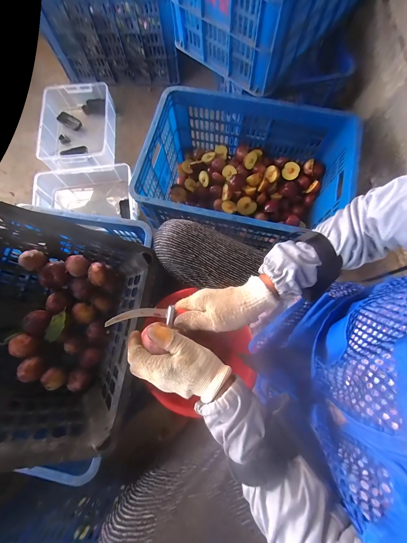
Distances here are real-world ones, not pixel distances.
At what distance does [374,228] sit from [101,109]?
3.818 ft

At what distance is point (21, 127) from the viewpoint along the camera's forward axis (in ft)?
3.204

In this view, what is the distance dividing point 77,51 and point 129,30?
241 millimetres

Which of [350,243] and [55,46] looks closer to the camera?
[350,243]

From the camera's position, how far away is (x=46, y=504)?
0.537 meters

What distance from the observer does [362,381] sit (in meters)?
0.175

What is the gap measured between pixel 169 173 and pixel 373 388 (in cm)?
77.6

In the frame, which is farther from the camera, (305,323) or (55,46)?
(55,46)

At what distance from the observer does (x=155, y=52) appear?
90.1cm

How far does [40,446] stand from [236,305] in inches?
13.80

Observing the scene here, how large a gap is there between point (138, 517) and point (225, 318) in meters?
0.315

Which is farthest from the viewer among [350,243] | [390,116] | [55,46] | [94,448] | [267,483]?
[55,46]

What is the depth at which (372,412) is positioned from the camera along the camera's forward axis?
15.9cm

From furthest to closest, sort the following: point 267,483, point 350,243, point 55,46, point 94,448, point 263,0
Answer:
point 55,46
point 263,0
point 94,448
point 350,243
point 267,483

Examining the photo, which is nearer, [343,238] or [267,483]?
[267,483]

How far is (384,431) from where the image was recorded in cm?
14.8

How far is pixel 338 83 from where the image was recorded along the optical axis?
2.158 ft

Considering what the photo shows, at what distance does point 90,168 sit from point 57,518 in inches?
40.36

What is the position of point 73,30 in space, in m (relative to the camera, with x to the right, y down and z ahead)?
(-0.498, -0.927, 0.842)

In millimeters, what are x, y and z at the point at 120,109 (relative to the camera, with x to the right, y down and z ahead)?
(-398, -778, 1049)

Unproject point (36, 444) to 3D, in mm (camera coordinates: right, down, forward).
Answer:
(-244, 253, 320)

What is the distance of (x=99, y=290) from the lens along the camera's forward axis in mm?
563

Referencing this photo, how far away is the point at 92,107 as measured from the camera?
974 mm
